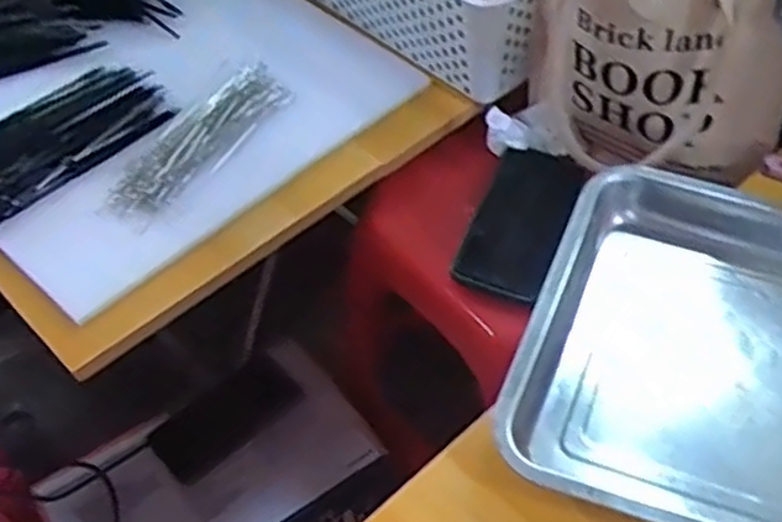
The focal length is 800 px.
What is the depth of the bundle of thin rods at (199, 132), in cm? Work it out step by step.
Opposite edges: (115, 215), (271, 74)
True span ≈ 17.8 cm
Span in the image = √((271 − 115)² + (215 − 74)²) = 210 px
Distance = focal length × true span / span in the image = 800 × 17.8 / 210 = 67.8 cm
